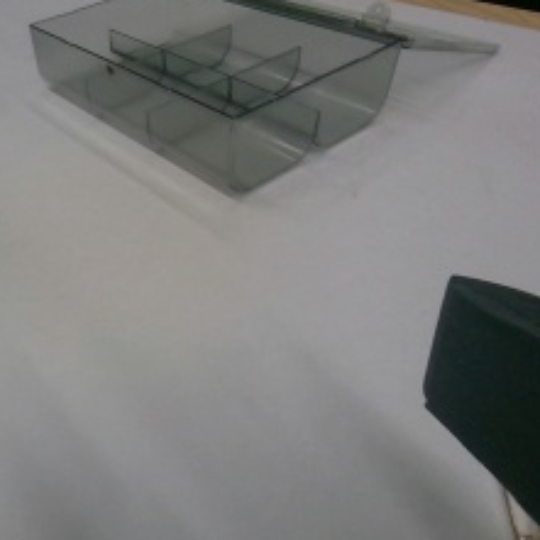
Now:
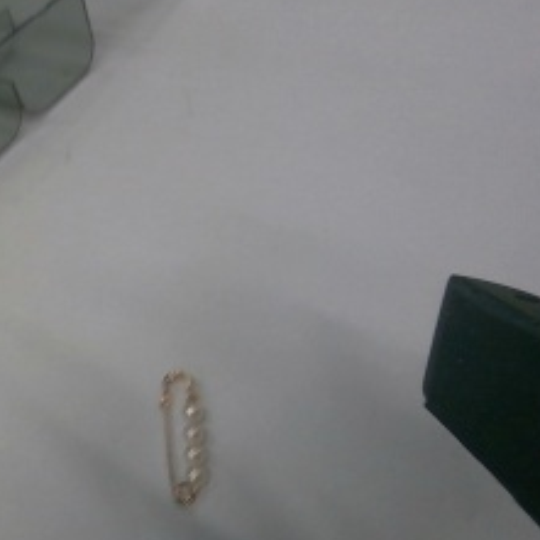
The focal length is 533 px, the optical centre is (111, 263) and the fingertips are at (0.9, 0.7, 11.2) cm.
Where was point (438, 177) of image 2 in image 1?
out of view
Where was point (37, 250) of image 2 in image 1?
[327, 270]
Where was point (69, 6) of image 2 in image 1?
[384, 59]
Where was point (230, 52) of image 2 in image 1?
[528, 143]
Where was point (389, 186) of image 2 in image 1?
out of view
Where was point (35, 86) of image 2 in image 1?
[327, 122]
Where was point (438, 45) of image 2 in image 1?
out of view
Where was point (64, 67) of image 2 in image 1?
[350, 113]
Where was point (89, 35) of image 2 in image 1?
[385, 91]
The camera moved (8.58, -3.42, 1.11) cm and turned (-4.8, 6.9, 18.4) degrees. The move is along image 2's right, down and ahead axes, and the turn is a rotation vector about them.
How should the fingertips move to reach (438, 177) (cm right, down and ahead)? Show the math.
In image 1: out of view, so can't triangulate
Depth ≈ 19.3 cm
Right of the camera ≈ 12.0 cm
Down from the camera ≈ -3.2 cm
From the fingertips = (right, down, depth) - fingertips = (12.0, -3.2, 19.3) - (0.9, 0.7, 11.2) = (11.1, -3.9, 8.1) cm
Between the fingers? no
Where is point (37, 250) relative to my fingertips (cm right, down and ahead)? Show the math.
In image 1: (327, 270)
Lens distortion: small
Without the rotation = (327, 270) rotated by (4.8, -6.9, -18.4) degrees = (242, 170)
Disparity in x = 242 - 37 = 205 px
Pixels from centre = 242 - 111 = 131 px
Depth = (focal length · move right - pixels from centre · move ahead) / disparity = (533 · 8.58 - 131 · 1.11) / 205 = (4573.14 - 145.41) / 205 = 4427.73 / 205 = 21.6 cm
Right of the camera = (x - centre x) · depth / focal length = (37 - 111) · 21.6 / 533 = -3.0 cm
Down from the camera = (y - centre y) · depth / focal length = (250 - 263) · 21.6 / 533 = -0.5 cm
From the fingertips = (right, down, depth) - fingertips = (-3.0, -0.5, 21.6) - (0.9, 0.7, 11.2) = (-3.9, -1.2, 10.4) cm
Between the fingers? no
